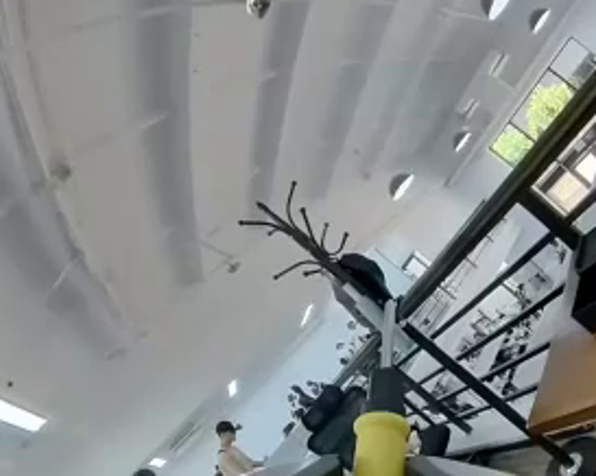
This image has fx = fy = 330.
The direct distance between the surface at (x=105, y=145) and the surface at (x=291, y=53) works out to 7 feet.
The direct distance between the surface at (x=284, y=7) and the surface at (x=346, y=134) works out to 8 feet.
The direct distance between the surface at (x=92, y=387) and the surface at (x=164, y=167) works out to 10 feet.
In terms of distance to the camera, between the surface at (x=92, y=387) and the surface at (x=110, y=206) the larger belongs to the surface at (x=92, y=387).
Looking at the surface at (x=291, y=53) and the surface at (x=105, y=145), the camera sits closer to the surface at (x=105, y=145).
